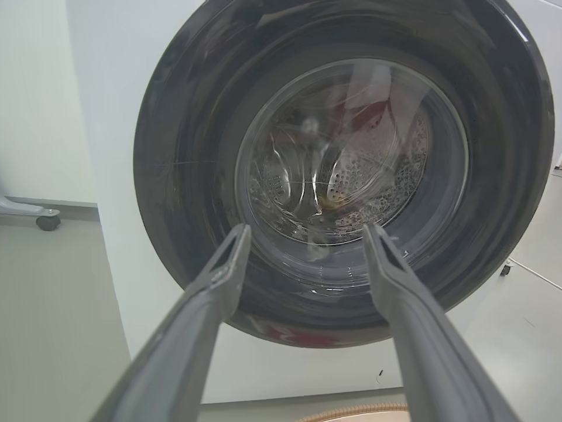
Input: Distance from the spot at <496, 306> to the spot at <320, 223>? Measure in meters.
Output: 0.908
Input: Give me the range from the camera to the spot at <529, 34>. Measure in meters.
Output: 0.250
Input: How far away does the spot at <392, 385> sit from the point where this was shot? Measure in meters.
Output: 0.564
Input: Find the distance between the spot at <262, 322> and the camera. Measure in meters.
Output: 0.409
Input: How far into the scene is the spot at <320, 223>, counting from the camera? Measure in meters.
Output: 0.424
Input: please estimate depth for the spot at <179, 123>
Measure in meters.
Output: 0.286
Input: Ranking the spot at <496, 306> and the spot at <419, 127> by distance from the camera, which comes out farther?
Output: spot at <496, 306>
